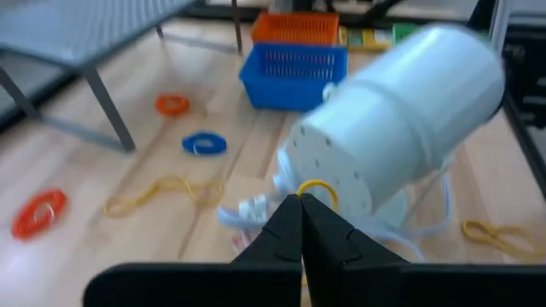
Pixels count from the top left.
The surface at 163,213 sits 31.2 centimetres from the camera.
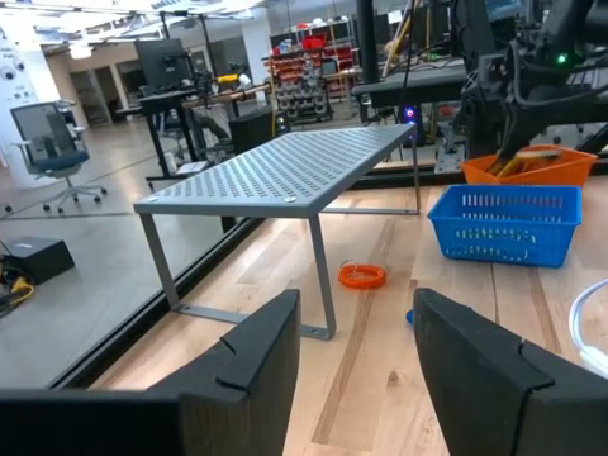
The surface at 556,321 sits 34.5 centimetres from the camera.
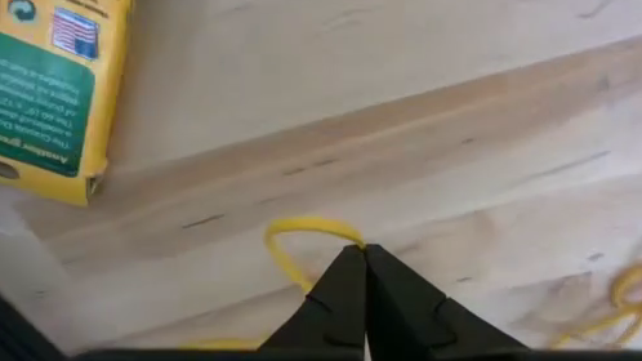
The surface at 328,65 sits 11.3 centimetres from the camera.
